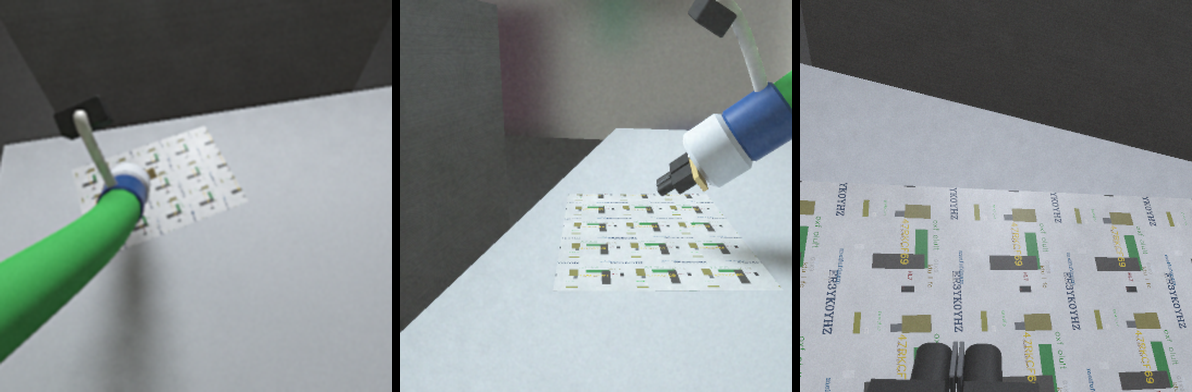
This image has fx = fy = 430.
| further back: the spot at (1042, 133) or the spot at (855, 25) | The spot at (855, 25) |
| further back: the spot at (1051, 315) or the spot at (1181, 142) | The spot at (1181, 142) |
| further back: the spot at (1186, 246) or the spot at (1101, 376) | The spot at (1186, 246) |
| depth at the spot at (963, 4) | 62.4 cm |
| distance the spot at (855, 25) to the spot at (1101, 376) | 63.9 cm |
